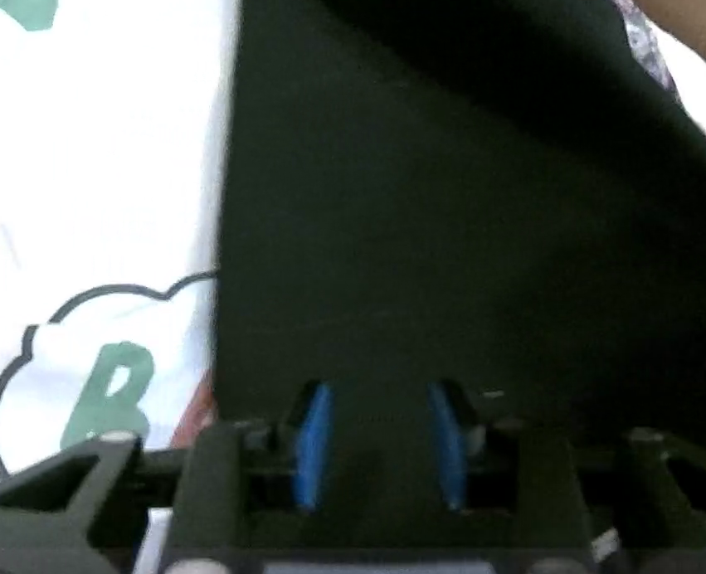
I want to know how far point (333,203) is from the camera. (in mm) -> 266
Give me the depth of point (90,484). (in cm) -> 8.1
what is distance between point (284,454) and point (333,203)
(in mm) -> 180
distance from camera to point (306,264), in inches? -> 9.9
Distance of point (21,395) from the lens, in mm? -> 190
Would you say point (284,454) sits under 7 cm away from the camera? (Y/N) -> N
